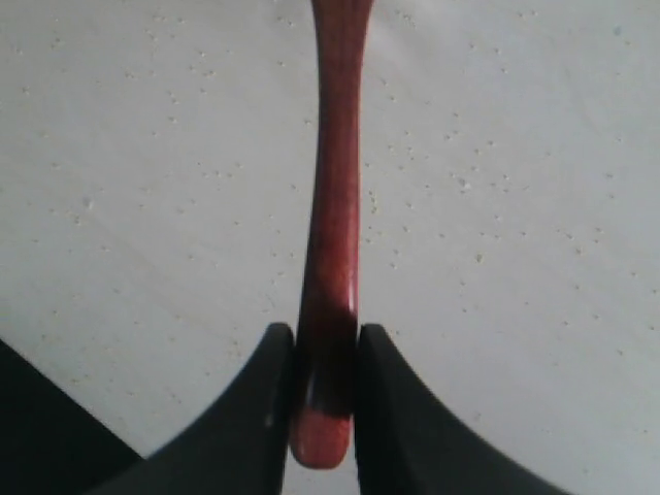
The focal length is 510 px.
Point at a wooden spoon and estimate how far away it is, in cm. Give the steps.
Position in the image: (320, 437)
Edge pixels: (309, 232), (358, 235)
Apparent size = sqrt((358 - 309)^2 + (235 - 232)^2) = 49 px
Real size: about 1.0 cm
Depth = focal length * real size / apparent size = 510 * 1.0 / 49 = 10.4 cm
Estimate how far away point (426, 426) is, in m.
0.077
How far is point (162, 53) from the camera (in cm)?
27.4
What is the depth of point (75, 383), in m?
0.289
